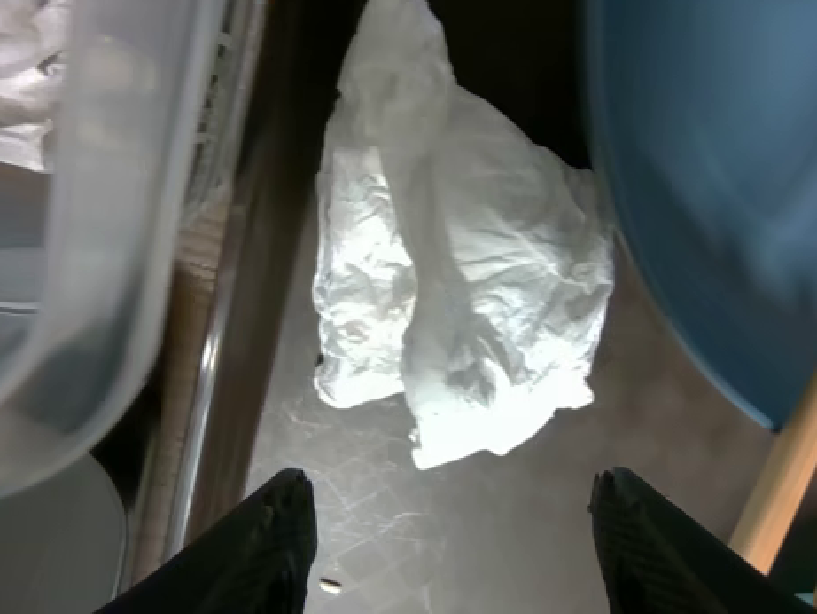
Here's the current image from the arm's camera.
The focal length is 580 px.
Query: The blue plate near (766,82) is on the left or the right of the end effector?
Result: right
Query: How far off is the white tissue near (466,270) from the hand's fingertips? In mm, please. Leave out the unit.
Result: 46
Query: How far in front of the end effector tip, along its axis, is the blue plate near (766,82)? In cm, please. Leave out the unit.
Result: 8.2
